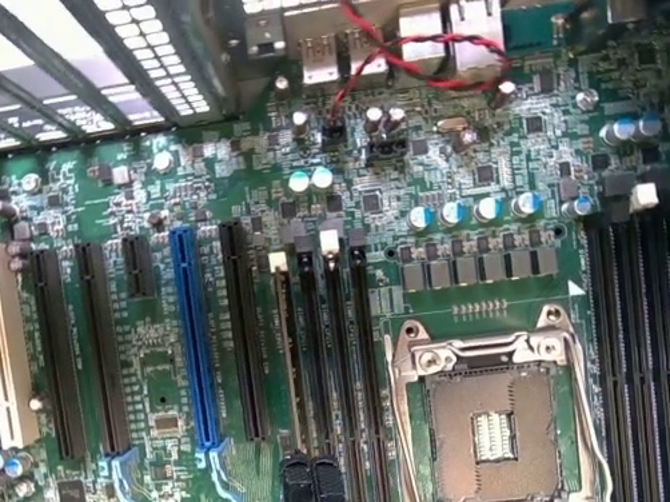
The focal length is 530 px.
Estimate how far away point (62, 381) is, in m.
0.223
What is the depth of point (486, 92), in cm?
20.6
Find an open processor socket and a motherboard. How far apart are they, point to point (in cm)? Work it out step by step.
Open processor socket: at (495, 434), depth ≈ 21.4 cm
Motherboard: at (162, 386), depth ≈ 22.6 cm
Offset across the image ≈ 14.0 cm
Depth offset = 22.6 - 21.4 = 1.2 cm
Straight-line distance = sqrt(offset across the image^2 + depth offset^2) = sqrt(14.0^2 + 1.2^2) = 14.1 cm
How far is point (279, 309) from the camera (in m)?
0.215
